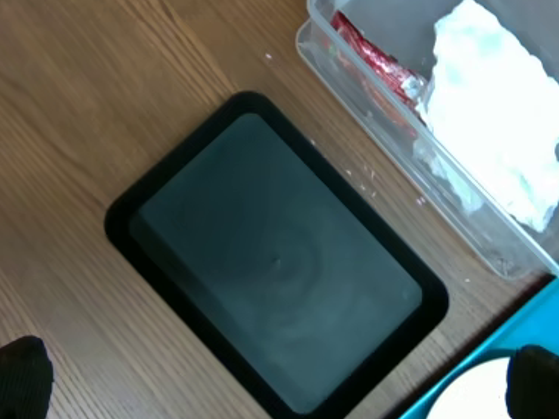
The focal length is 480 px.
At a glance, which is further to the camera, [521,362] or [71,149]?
[71,149]

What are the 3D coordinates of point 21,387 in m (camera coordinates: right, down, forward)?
(-0.046, 0.032, 0.086)

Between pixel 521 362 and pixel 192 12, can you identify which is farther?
pixel 192 12

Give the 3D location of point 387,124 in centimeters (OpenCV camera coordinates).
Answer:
(10.2, -8.1, 45.1)

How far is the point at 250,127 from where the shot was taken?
1.518 ft

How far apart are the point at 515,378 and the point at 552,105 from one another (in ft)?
1.431

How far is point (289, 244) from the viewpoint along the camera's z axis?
454mm

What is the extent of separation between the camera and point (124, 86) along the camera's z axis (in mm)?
463

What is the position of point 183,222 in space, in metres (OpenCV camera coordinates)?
(-0.090, 0.012, 0.453)

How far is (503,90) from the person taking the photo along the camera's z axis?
1.455 ft

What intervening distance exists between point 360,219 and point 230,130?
15.1 cm

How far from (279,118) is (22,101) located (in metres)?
0.248

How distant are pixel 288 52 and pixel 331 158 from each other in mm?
115

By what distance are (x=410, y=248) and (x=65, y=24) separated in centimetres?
40.2

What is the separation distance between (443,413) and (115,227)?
1.141 ft

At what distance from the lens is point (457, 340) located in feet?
1.486

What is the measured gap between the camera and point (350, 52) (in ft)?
1.229

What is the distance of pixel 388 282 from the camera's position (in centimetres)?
45.4

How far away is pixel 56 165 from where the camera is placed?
454 millimetres

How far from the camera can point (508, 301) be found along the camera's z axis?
18.03 inches
